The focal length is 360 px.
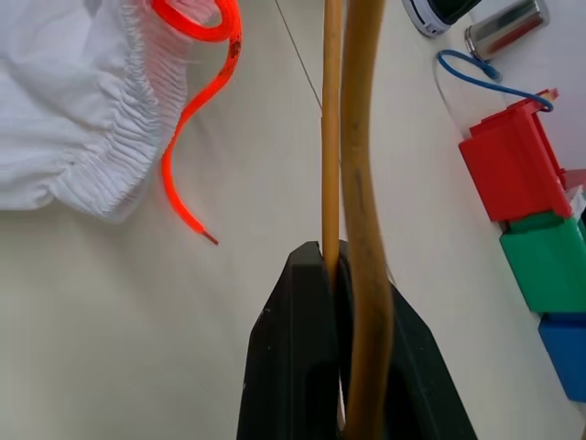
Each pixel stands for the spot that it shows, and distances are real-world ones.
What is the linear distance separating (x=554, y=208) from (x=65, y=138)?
1.447ft

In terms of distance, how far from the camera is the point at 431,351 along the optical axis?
64 mm

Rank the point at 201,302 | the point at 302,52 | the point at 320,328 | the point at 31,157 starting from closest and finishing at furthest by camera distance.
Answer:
the point at 320,328, the point at 31,157, the point at 201,302, the point at 302,52

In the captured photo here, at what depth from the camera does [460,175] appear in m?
0.420

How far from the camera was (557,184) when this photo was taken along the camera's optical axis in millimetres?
370

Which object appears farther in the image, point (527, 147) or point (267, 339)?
point (527, 147)

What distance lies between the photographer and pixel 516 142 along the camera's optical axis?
1.253ft

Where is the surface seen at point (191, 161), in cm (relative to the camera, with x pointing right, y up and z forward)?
(-5.1, 3.0, 18.8)

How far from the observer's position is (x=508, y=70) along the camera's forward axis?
0.541 m

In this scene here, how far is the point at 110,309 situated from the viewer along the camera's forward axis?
0.498 feet

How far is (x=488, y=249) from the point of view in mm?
423

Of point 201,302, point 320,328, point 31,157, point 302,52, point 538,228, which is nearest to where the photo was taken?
point 320,328

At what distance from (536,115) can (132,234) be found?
0.449m

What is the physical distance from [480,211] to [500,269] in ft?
0.240

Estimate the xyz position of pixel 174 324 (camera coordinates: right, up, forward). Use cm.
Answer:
(-5.3, -4.8, 16.6)

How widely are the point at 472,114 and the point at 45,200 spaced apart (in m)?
0.496

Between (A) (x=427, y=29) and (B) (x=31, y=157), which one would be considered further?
(A) (x=427, y=29)

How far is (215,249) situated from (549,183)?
1.202 feet

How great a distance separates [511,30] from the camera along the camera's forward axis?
19.13 inches

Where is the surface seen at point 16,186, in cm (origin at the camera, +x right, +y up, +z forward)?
(-9.7, 1.2, 12.8)

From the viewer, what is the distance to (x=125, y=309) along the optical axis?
0.509ft

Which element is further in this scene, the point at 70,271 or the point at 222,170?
the point at 222,170

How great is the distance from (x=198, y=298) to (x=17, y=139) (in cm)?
9.7
